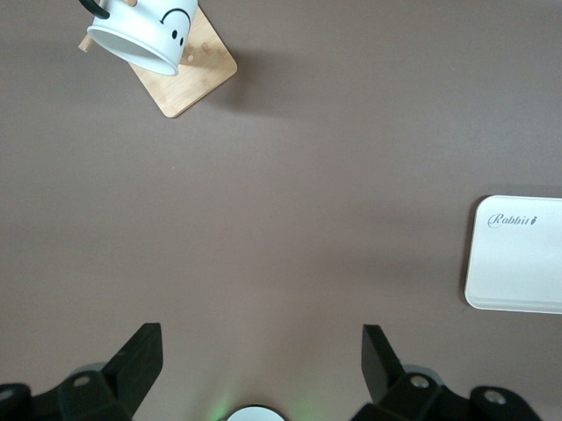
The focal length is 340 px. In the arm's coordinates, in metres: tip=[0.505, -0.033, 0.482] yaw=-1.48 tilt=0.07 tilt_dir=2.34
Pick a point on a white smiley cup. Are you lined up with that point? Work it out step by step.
White smiley cup: at (145, 32)
Spot straight below the gripper: (291, 213)
Gap right in the picture ≈ -0.136 m
Gap up in the picture ≈ 0.221 m
Picture right, in the arm's axes = (cos(yaw), sin(yaw)) = (cos(-1.48), sin(-1.48)) = (0.091, -0.996)
Picture up, in the arm's axes = (-sin(yaw), cos(yaw)) = (0.996, 0.091)
Move = gap right · picture right + gap up · picture up = -0.136 · (0.091, -0.996) + 0.221 · (0.996, 0.091) = (0.208, 0.156) m
Target = tip + move = (0.505, -0.033) + (0.208, 0.156) = (0.713, 0.123) m
Distance to move = √(0.208² + 0.156²) = 0.260 m
Lined up (within 0.02 m)? 0.260 ≥ 0.02, so no
